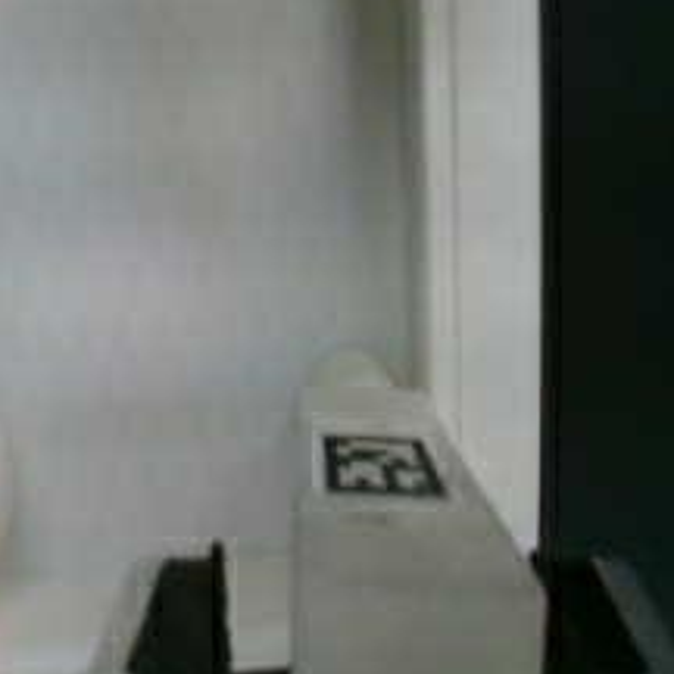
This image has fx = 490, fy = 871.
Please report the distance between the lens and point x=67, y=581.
151 millimeters.
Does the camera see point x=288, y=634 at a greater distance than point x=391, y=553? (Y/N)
Y.
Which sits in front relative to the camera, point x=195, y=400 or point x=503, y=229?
Point x=503, y=229.
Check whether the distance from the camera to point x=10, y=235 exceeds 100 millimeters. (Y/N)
Y.
